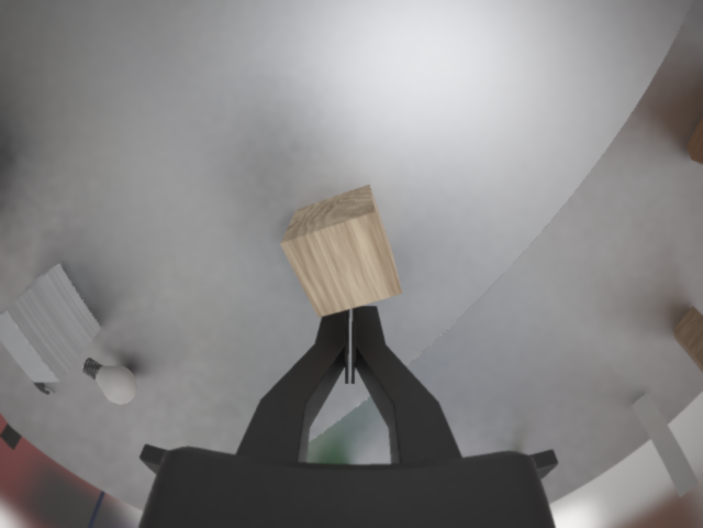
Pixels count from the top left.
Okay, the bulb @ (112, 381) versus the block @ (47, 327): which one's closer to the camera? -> block
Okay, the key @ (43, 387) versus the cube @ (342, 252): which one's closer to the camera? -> cube
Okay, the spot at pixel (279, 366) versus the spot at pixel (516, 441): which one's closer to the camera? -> spot at pixel (279, 366)
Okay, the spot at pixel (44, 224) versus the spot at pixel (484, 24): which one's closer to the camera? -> spot at pixel (484, 24)
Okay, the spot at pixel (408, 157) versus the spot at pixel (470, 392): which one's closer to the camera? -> spot at pixel (408, 157)
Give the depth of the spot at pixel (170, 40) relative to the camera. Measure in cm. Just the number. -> 9
